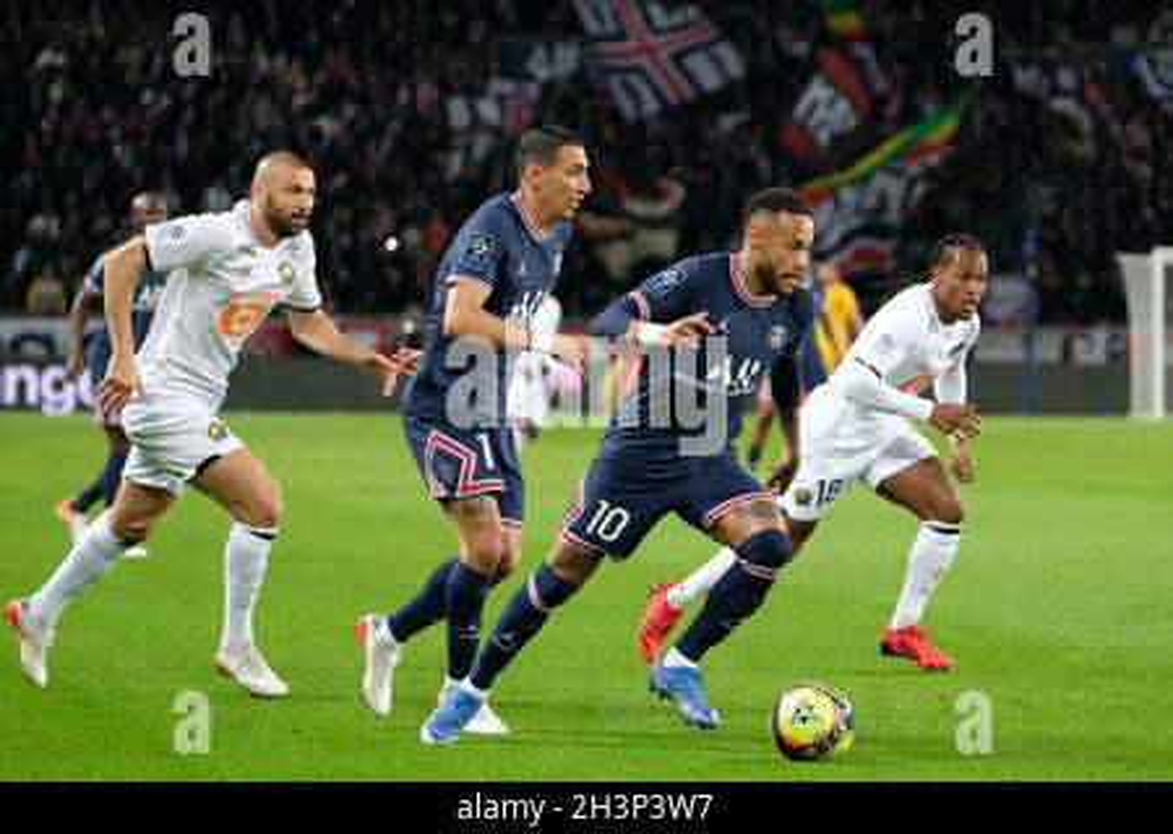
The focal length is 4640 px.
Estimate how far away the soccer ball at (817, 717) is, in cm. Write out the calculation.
Opposite edges: (769, 722), (855, 722)
Physical span ≈ 29.3 cm
Apparent span = 855 − 769 = 86 px
Distance = focal length × physical span / apparent span = 4640 × 29.3 / 86 = 1580.8 cm
